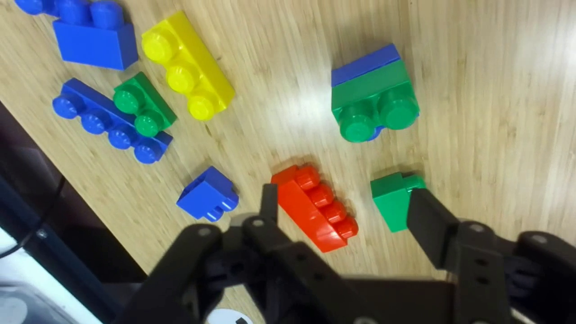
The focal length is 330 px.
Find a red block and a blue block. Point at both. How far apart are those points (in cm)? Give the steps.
Red block: pixel (317, 212), depth: about 41.5 cm
Blue block: pixel (209, 197), depth: about 42.5 cm
Gap in the image plane: about 13.9 cm
Depth gap = 42.5 - 41.5 = 1.0 cm
Straight-line distance = sqrt(gap in the image plane^2 + depth gap^2) = sqrt(13.9^2 + 1.0^2) = 13.9 cm
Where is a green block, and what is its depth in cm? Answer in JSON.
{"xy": [138, 100], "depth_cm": 35.5}
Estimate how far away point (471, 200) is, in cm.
41.1
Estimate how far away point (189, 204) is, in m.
0.440
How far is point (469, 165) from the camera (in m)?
0.381
